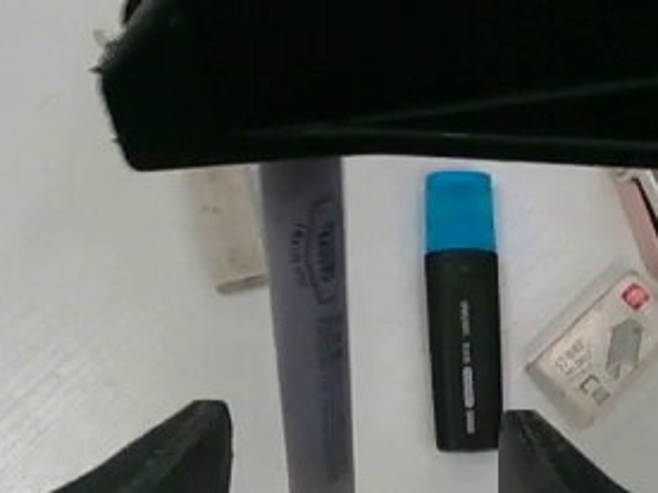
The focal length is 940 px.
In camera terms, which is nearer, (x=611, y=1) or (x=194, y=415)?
(x=611, y=1)

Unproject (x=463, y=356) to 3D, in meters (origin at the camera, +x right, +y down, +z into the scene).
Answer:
(0.048, 0.039, 0.327)

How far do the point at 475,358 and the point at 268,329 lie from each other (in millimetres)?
76

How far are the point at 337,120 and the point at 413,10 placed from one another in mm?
14

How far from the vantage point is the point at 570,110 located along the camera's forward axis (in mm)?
95

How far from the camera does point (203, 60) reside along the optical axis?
9.4cm

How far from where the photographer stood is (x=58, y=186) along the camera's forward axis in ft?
1.18

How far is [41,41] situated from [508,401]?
0.23 meters

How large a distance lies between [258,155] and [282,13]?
0.02 m

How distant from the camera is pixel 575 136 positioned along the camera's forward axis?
0.307 feet

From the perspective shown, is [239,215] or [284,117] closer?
[284,117]

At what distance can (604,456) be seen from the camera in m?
0.33

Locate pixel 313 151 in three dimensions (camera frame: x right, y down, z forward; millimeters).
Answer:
(-1, -10, 100)

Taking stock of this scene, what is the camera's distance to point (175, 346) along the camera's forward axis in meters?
0.34

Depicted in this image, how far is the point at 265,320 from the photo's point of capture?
34.4cm

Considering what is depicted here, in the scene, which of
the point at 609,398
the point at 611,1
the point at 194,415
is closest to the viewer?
the point at 611,1

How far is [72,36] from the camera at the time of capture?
15.09 inches

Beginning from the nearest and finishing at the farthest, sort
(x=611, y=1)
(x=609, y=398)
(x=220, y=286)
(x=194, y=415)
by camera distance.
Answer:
(x=611, y=1) → (x=194, y=415) → (x=609, y=398) → (x=220, y=286)

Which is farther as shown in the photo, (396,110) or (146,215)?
(146,215)

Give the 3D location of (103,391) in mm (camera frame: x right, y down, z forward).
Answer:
(-79, 52, 333)

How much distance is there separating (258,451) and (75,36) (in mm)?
181

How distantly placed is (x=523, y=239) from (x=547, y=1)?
0.28 metres

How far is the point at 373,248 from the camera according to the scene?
1.164 ft
